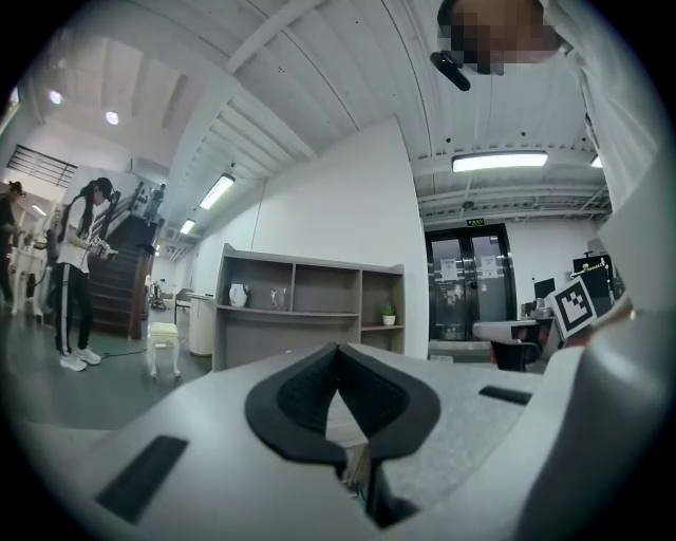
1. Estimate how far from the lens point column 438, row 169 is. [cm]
162.5
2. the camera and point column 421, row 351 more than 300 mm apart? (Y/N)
Y
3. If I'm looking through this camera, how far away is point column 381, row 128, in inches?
49.7
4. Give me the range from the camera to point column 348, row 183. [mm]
1341
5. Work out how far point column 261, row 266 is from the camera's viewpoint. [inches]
29.2
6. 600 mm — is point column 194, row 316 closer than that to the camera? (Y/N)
N
